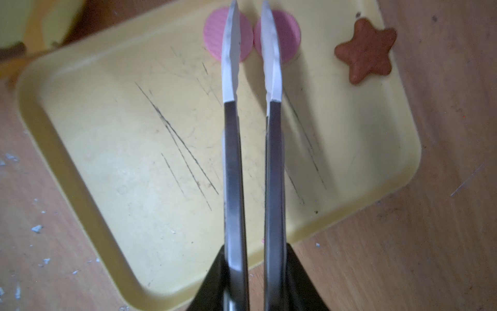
[request] Out of the brown star-shaped cookie at <365, 52> and the yellow tray at <121, 161>, which is farther from where the gripper's fingertips are?
(a) the brown star-shaped cookie (b) the yellow tray
[reply] (a) the brown star-shaped cookie
[request] In the wrist camera image, does the yellow tray at <121, 161> need to be moved right or left to be at the pink cookie at <216, 20>?
(a) left (b) right
[reply] (b) right
[request] Down or up in the image: which way moves the gripper away from the pink cookie at <216, 20>?
(a) up (b) down
[reply] (b) down
